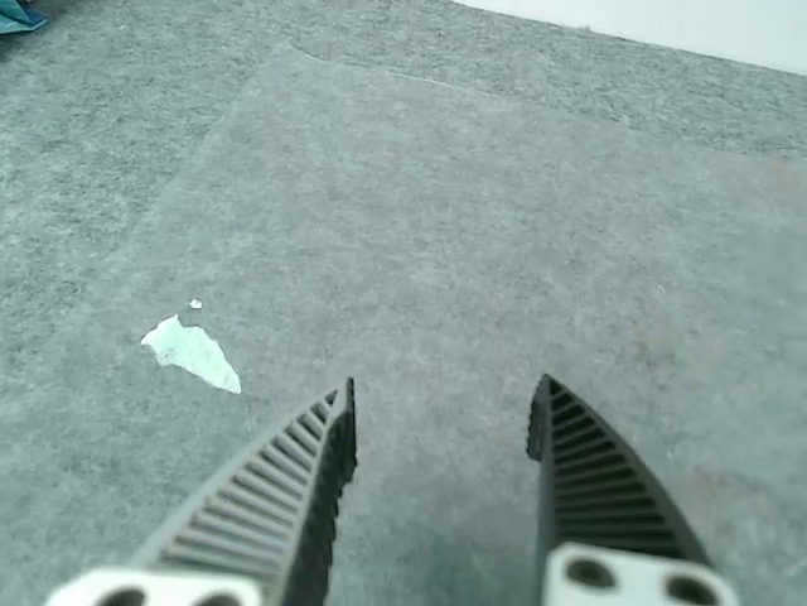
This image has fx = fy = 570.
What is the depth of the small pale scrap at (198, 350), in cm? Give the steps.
True size ≈ 1.6 cm
Edges: (188, 371), (207, 334)
Size in the image = √((207 - 188)² + (371 - 334)²) = 42 px
Distance from the camera = focal length · true size / size in the image = 570 · 1.6 / 42 = 21.7 cm
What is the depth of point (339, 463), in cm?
11.2
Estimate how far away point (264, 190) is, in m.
0.278
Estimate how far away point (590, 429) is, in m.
0.109
